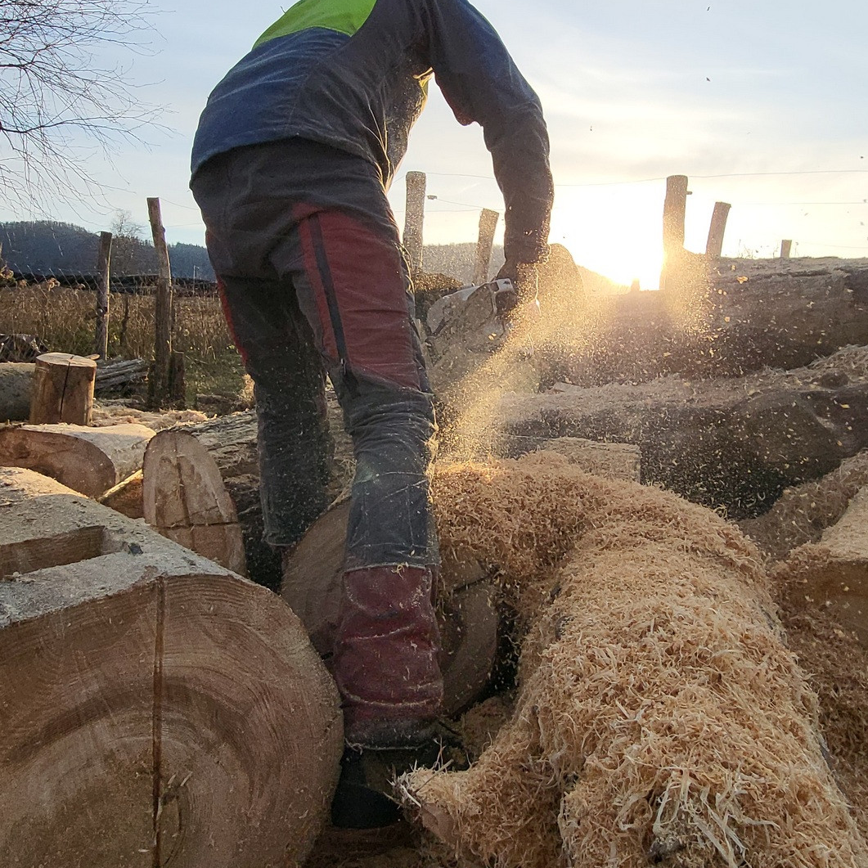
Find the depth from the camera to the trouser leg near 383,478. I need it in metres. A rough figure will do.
~1.3 m
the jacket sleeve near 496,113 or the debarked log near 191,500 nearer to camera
the jacket sleeve
